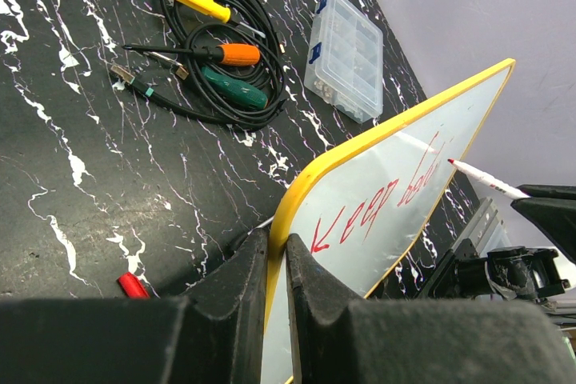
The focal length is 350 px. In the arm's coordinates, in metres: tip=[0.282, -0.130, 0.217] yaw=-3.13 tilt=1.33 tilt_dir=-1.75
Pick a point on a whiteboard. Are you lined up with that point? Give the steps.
Whiteboard: at (363, 195)
Where the gripper would land if it went straight down: (275, 236)
Offset right in the image ≈ 0.058 m
Offset up in the image ≈ 0.032 m
Image right, in the arm's axes = (cos(yaw), sin(yaw)) = (cos(-3.13), sin(-3.13)) = (-1.000, -0.012)
Image up, in the arm's axes = (-sin(yaw), cos(yaw)) = (0.012, -1.000)
Move = offset right × image right + offset up × image up = 0.058 × (-1.000, -0.012) + 0.032 × (0.012, -1.000) = (-0.058, -0.033) m
Target = tip + move = (0.282, -0.130) + (-0.058, -0.033) = (0.224, -0.163) m
Distance to move = √((-0.058)² + (-0.033)²) = 0.067 m
Lined up (within 0.02 m)? 0.067 ≥ 0.02, so no
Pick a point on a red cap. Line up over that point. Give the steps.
Red cap: at (128, 280)
Where the gripper would land if it went straight down: (275, 236)
Offset right in the image ≈ -0.009 m
Offset up in the image ≈ 0.004 m
Image right, in the arm's axes = (cos(yaw), sin(yaw)) = (cos(-3.13), sin(-3.13)) = (-1.000, -0.012)
Image up, in the arm's axes = (-sin(yaw), cos(yaw)) = (0.012, -1.000)
Move = offset right × image right + offset up × image up = -0.009 × (-1.000, -0.012) + 0.004 × (0.012, -1.000) = (0.009, -0.004) m
Target = tip + move = (0.282, -0.130) + (0.009, -0.004) = (0.291, -0.134) m
Distance to move = √(0.009² + (-0.004)²) = 0.010 m
Lined up already (within 0.02 m)? 0.010 < 0.02, so yes
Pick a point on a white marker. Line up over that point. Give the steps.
White marker: at (512, 192)
Where the gripper would land if it went straight down: (275, 236)
Offset right in the image ≈ 0.251 m
Offset up in the image ≈ 0.079 m
Image right, in the arm's axes = (cos(yaw), sin(yaw)) = (cos(-3.13), sin(-3.13)) = (-1.000, -0.012)
Image up, in the arm's axes = (-sin(yaw), cos(yaw)) = (0.012, -1.000)
Move = offset right × image right + offset up × image up = 0.251 × (-1.000, -0.012) + 0.079 × (0.012, -1.000) = (-0.250, -0.082) m
Target = tip + move = (0.282, -0.130) + (-0.250, -0.082) = (0.032, -0.212) m
Distance to move = √((-0.250)² + (-0.082)²) = 0.263 m
Lined up already (within 0.02 m)? 0.263 ≥ 0.02, so no
